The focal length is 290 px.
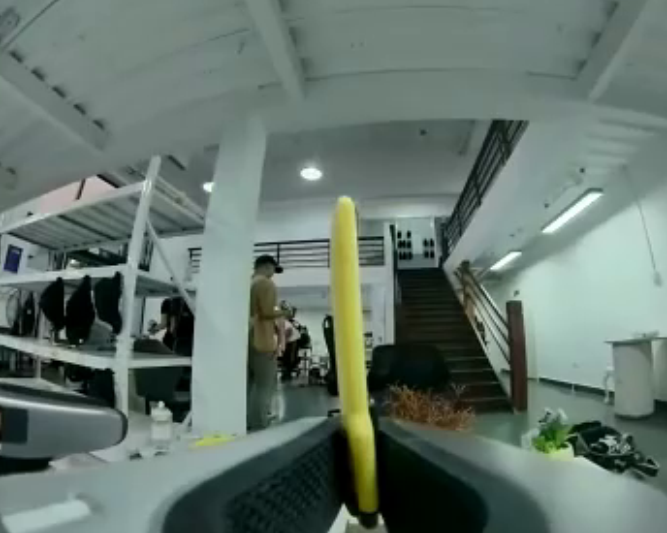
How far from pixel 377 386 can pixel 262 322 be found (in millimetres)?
1699

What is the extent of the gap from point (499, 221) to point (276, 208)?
5.360m

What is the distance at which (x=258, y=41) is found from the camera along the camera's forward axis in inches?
60.74

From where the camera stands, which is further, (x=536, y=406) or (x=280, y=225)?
(x=280, y=225)

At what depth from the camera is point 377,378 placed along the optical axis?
1.068m

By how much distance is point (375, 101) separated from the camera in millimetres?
1739

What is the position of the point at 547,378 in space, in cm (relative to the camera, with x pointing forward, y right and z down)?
(384.1, 342.7, 181.3)

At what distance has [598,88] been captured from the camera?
131.5 centimetres

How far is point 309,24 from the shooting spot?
1.432 m

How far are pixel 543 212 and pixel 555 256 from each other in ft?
2.704

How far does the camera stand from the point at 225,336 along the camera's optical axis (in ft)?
5.070

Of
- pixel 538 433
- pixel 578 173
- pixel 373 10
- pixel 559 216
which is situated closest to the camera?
pixel 538 433

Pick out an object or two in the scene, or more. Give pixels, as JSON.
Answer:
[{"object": "yellow strip", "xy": [344, 344]}]

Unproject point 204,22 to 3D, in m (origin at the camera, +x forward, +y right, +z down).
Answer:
(1.374, -0.771, -1.414)

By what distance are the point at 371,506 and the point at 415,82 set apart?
215.3cm

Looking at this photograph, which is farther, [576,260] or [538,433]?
[576,260]

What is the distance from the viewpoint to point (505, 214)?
3.584m

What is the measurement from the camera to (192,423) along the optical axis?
55.75 inches
